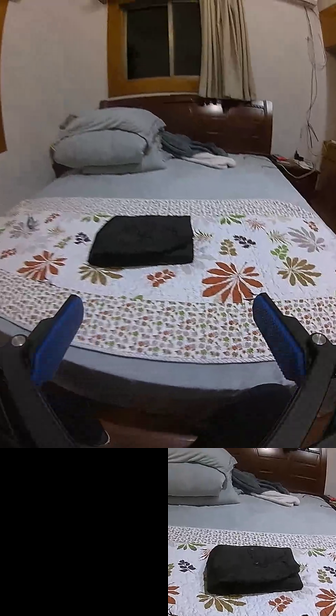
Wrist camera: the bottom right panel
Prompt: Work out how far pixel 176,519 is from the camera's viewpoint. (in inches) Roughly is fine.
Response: 45 inches

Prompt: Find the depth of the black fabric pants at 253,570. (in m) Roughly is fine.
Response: 0.64 metres

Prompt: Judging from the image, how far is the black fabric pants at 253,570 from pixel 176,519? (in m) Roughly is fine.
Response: 0.71 metres

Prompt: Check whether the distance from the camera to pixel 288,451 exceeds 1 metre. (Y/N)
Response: Y

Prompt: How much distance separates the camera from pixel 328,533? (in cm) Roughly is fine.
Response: 118 centimetres

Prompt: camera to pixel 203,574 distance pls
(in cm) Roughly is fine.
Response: 67 centimetres

